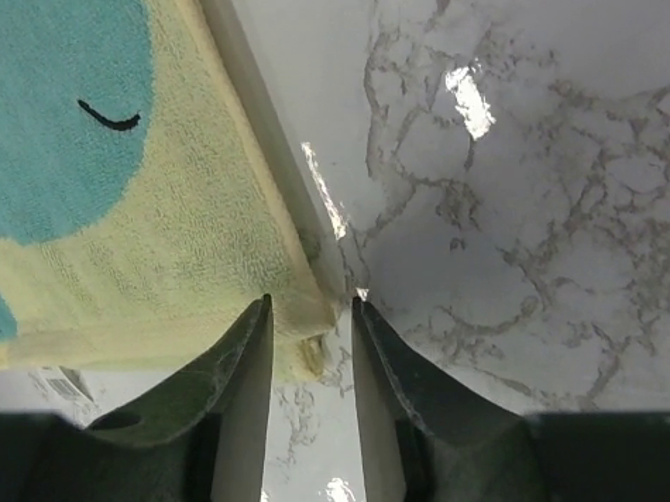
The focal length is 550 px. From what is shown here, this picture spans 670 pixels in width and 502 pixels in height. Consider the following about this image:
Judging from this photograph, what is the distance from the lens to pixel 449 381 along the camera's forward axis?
0.300 feet

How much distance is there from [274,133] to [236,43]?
0.081 ft

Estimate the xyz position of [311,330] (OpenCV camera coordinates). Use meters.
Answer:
(-0.007, 0.022, 0.156)

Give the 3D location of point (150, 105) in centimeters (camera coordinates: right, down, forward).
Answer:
(-5.2, -4.1, 15.4)

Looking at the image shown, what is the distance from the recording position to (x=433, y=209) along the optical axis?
0.422ft

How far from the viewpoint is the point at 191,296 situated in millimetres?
179

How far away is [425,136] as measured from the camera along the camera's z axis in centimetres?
12.2

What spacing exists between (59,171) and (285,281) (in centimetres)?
9.6

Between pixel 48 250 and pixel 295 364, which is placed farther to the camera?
pixel 48 250

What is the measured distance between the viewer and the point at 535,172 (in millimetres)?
113

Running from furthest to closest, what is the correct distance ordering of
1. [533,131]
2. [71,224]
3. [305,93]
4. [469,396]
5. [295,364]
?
[71,224] → [295,364] → [305,93] → [533,131] → [469,396]

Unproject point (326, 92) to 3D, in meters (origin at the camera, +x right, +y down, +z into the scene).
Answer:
(-0.002, -0.038, 0.131)

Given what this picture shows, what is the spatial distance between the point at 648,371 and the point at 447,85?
0.07 m

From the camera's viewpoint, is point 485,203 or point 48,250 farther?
point 48,250

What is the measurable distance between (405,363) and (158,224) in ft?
0.34

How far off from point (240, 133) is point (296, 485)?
13.3 cm

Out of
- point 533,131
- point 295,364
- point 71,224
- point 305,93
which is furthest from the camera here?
point 71,224

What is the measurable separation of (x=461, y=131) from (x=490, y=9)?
25 millimetres

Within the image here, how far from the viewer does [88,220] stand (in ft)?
0.63

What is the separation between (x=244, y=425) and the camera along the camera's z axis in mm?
92

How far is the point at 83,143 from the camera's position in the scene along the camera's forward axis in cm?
17.5

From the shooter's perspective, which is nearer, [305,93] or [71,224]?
[305,93]

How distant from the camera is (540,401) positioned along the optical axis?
0.440 feet
